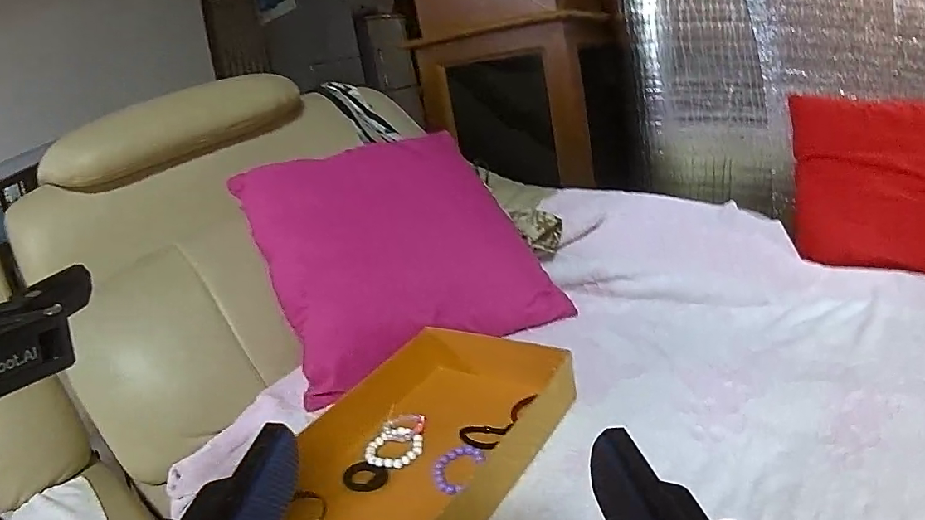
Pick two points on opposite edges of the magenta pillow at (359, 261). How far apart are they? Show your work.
True size ≈ 35.4 cm
Edges: (275, 292), (501, 210)
Size in pixels = √((501 - 275)² + (292 - 210)²) = 240 px
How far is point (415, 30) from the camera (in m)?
5.016
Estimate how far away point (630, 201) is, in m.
0.869
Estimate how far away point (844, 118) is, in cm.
75.8
